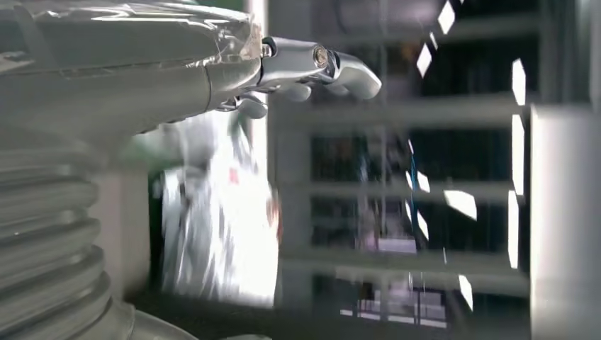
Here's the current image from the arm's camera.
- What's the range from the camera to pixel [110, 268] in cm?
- About 29.3cm.
